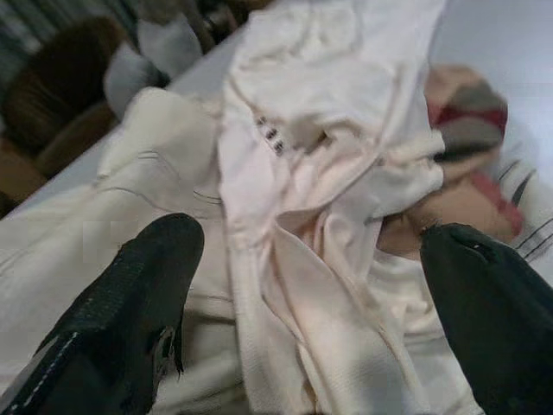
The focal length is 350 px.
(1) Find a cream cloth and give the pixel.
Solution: (301, 199)
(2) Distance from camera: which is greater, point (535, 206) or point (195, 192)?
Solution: Point (195, 192).
